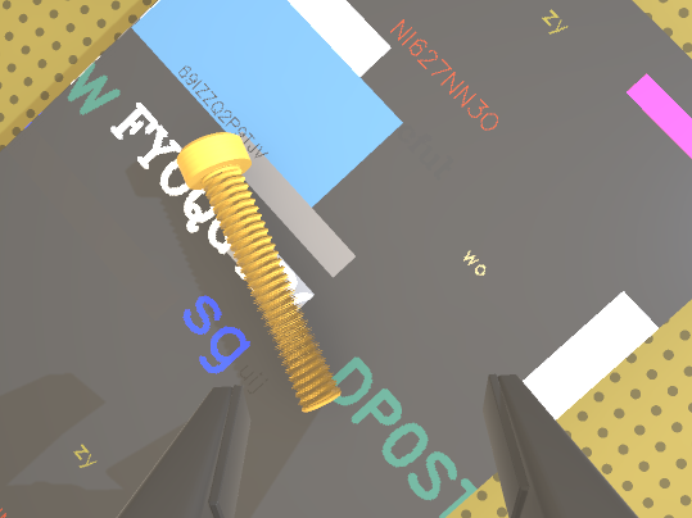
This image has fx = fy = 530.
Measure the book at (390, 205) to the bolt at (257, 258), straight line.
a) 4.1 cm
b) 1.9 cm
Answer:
a
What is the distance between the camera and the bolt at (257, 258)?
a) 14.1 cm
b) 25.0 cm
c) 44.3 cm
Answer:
a
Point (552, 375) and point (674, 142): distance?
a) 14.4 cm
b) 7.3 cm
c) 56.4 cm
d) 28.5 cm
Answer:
b
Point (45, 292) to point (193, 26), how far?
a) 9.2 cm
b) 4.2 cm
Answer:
a
